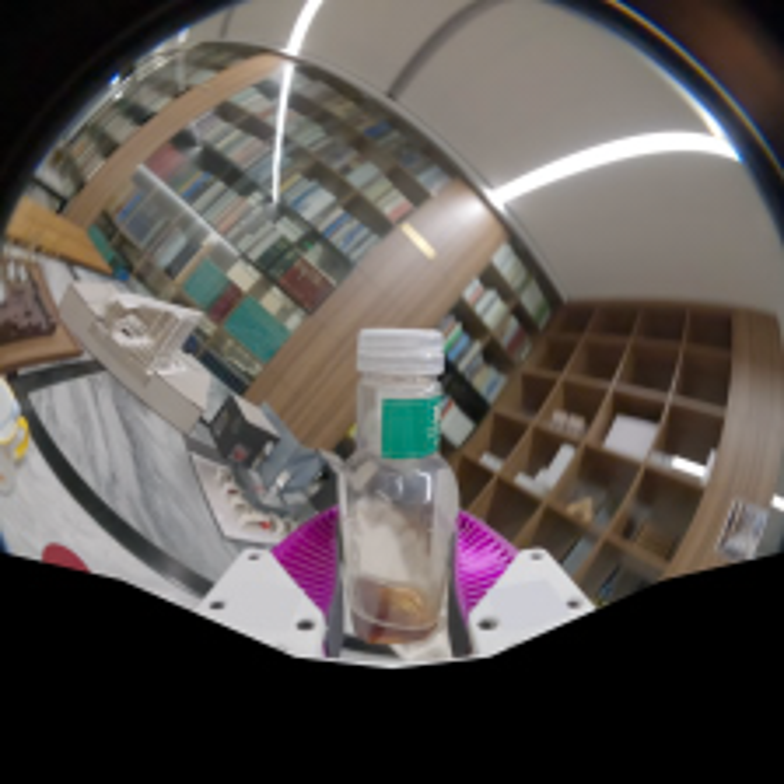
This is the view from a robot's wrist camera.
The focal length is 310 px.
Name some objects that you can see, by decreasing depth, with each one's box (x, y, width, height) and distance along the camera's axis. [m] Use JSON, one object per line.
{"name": "wooden cubby shelf", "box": [528, 336, 50, 38], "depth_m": 2.844}
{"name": "wooden cubby shelf", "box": [500, 371, 56, 49], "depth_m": 2.835}
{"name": "wooden cubby shelf", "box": [466, 413, 59, 49], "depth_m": 2.779}
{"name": "wooden cubby shelf", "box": [455, 455, 39, 53], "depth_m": 2.753}
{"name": "wooden cubby shelf", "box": [588, 308, 49, 28], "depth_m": 2.478}
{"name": "wooden cubby shelf", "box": [567, 340, 59, 42], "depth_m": 2.407}
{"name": "wooden cubby shelf", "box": [472, 476, 67, 70], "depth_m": 2.334}
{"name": "wooden cubby shelf", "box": [542, 382, 64, 56], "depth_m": 2.243}
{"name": "wooden cubby shelf", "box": [553, 448, 84, 80], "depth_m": 1.948}
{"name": "wooden cubby shelf", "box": [588, 388, 77, 70], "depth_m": 1.853}
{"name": "black box", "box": [210, 396, 70, 73], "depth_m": 0.519}

